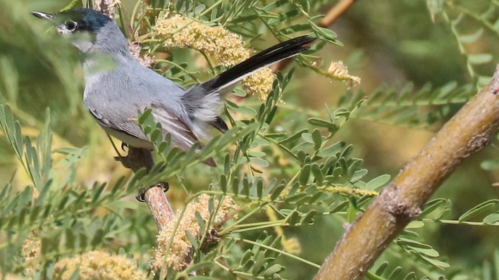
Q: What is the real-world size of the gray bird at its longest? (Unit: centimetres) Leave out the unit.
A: 11.4
